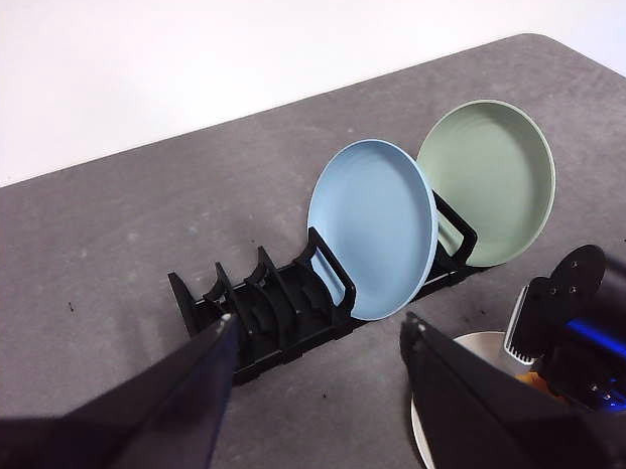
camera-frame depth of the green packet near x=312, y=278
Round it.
The camera can't see the green packet from here.
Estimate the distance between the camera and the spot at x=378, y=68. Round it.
That's 36 inches.
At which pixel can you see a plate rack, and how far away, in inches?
x=263, y=317, 21 inches
